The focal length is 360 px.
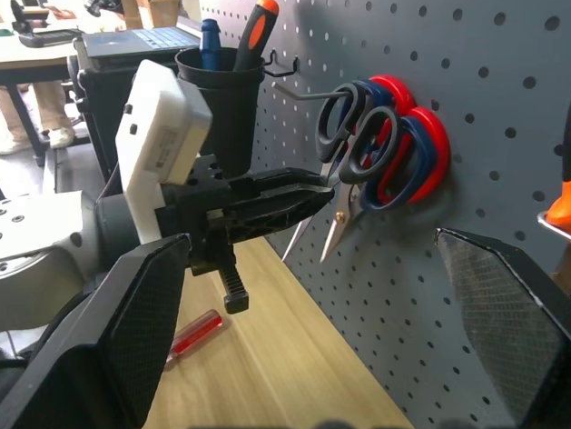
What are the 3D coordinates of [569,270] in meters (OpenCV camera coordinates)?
(0.137, 0.027, 0.173)

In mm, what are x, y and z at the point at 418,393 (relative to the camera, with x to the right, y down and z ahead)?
(113, 151, 301)

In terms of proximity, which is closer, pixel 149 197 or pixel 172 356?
pixel 149 197

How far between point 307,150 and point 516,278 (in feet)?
0.991

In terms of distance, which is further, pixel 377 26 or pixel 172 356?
pixel 172 356

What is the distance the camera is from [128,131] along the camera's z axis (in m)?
0.160

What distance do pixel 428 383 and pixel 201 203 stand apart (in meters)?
0.238

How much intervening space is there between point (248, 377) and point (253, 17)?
340 millimetres

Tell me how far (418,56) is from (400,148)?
56mm

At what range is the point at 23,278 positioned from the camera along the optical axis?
16.1cm

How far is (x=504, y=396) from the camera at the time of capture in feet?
0.245

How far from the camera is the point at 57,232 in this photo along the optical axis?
0.168 m

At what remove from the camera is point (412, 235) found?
0.260 metres

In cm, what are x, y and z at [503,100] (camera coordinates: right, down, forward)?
(10.9, -5.7, 17.9)

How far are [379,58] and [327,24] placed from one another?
66 mm

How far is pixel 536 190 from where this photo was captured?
0.177 metres

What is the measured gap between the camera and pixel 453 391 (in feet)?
0.871

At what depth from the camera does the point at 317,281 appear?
0.421 meters

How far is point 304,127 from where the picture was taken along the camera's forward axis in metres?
0.356

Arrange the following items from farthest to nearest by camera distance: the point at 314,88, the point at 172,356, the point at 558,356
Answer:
1. the point at 172,356
2. the point at 314,88
3. the point at 558,356

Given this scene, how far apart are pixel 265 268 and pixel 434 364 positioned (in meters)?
0.260

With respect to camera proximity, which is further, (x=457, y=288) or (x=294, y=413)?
(x=294, y=413)

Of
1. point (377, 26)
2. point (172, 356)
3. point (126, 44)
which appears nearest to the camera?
point (377, 26)
